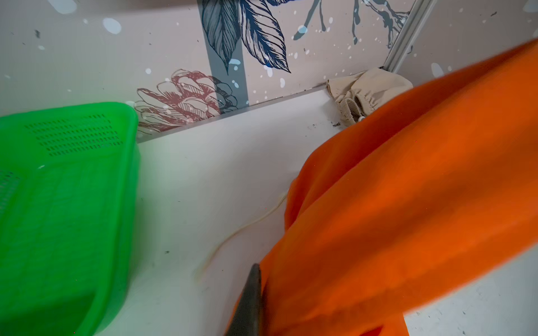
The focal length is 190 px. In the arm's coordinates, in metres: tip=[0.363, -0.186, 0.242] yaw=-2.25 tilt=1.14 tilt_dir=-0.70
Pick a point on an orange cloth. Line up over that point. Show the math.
Orange cloth: pixel (452, 131)
Where the gripper would land: (266, 272)
Gap right in the image ~ 0.061 m
Gap up in the image ~ 0.029 m
Image right, in the arm's axes = (cos(yaw), sin(yaw)) = (cos(-2.25), sin(-2.25)) = (-0.628, -0.778)
Image up, in the arm's axes = (-sin(yaw), cos(yaw)) = (0.778, -0.628)
Move = gap right * image right + gap up * image up = 0.061 * (-0.628, -0.778) + 0.029 * (0.778, -0.628) = (-0.016, -0.066) m
Target = tip + move = (0.363, -0.186) + (-0.016, -0.066) = (0.347, -0.252) m
Distance to move = sqrt((-0.016)**2 + (-0.066)**2) = 0.068 m
Lined up to begin with (within 0.02 m)? 0.068 >= 0.02, so no
